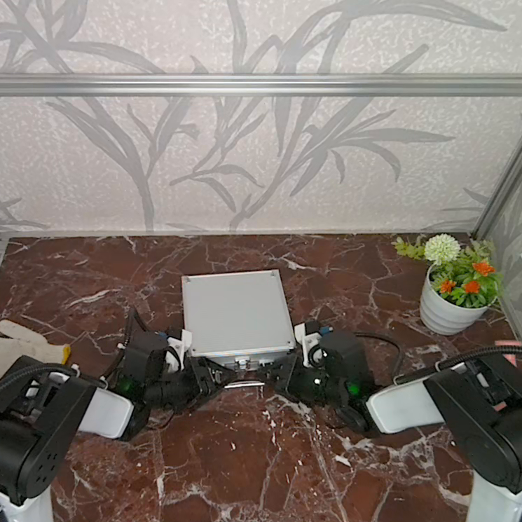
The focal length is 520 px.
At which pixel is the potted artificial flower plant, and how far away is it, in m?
(462, 283), 0.942 m
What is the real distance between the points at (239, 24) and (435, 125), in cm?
45.7
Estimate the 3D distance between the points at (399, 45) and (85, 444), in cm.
90.9
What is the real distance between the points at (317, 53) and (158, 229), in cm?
54.1
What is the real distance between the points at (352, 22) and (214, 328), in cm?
60.0
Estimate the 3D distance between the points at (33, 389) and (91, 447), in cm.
37.0
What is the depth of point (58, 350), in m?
1.019
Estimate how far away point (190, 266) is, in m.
1.179
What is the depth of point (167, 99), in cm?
101.2
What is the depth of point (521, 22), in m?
0.900
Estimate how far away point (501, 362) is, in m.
0.568
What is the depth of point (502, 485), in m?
0.519
